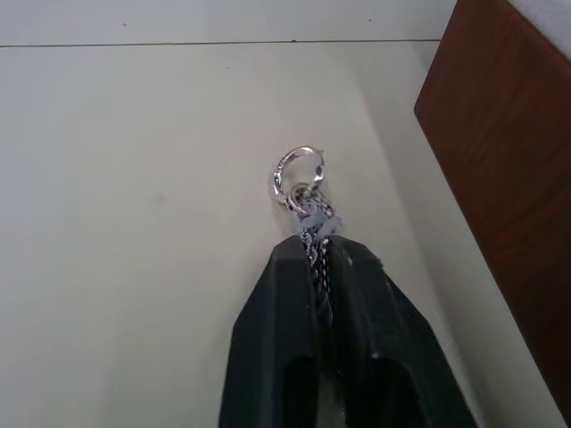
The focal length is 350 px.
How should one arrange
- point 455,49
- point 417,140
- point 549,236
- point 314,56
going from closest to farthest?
1. point 549,236
2. point 455,49
3. point 417,140
4. point 314,56

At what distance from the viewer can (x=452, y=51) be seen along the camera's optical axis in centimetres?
11.2

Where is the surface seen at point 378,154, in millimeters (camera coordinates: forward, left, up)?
(127, -33, 20)

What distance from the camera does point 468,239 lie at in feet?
0.353

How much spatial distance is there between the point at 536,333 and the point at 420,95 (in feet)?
0.296

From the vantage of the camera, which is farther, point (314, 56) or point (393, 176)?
point (314, 56)

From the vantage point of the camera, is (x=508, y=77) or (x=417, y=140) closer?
(x=508, y=77)

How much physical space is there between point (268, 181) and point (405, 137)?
5.6 centimetres

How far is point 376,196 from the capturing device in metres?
0.115

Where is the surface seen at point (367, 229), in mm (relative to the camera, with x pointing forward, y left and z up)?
(107, -24, -6)

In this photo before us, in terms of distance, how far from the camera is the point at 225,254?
99 millimetres

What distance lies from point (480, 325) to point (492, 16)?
8.0 centimetres

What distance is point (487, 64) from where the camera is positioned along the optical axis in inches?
3.75

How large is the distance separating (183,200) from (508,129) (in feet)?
0.303

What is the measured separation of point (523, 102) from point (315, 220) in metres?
0.059

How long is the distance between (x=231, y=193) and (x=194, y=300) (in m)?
0.036

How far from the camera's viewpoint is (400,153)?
12.8cm

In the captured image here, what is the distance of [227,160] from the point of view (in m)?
0.121

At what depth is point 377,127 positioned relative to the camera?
136mm

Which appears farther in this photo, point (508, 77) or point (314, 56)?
point (314, 56)

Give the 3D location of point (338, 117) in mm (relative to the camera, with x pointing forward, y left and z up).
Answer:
(138, -21, 36)

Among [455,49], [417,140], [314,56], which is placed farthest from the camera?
[314,56]

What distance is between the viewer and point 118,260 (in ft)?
0.317
